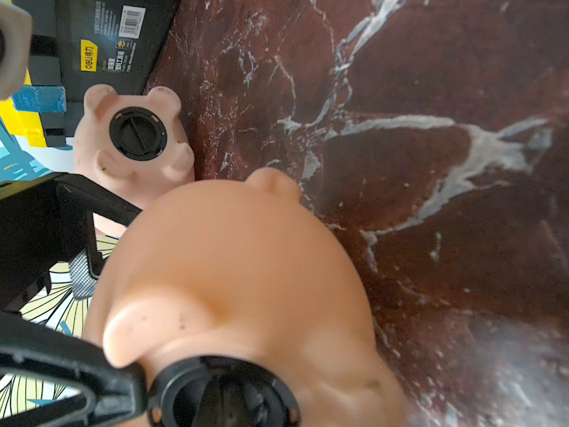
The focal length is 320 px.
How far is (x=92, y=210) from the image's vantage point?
0.15 m

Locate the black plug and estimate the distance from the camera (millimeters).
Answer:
[166, 409], 82 millimeters

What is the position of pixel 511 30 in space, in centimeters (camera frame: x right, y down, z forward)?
(5.6, -4.4, 9.6)

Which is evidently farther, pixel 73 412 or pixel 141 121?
pixel 141 121

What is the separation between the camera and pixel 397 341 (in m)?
0.13

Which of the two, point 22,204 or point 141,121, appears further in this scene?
point 141,121

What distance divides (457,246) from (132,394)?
10.3cm

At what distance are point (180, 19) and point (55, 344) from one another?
290 mm

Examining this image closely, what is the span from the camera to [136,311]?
0.07 m

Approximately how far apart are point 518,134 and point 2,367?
142 mm

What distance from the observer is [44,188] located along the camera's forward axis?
0.454 ft

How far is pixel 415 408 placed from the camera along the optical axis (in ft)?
0.42

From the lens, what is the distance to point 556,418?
0.10 metres

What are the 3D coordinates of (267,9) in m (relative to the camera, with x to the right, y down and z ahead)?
(-0.011, -0.104, 0.177)

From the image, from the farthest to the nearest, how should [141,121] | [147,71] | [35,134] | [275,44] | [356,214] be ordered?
[35,134], [147,71], [141,121], [275,44], [356,214]

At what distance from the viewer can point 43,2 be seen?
0.713 ft

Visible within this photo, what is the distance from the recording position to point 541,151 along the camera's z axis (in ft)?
0.31

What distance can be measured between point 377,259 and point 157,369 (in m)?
0.09
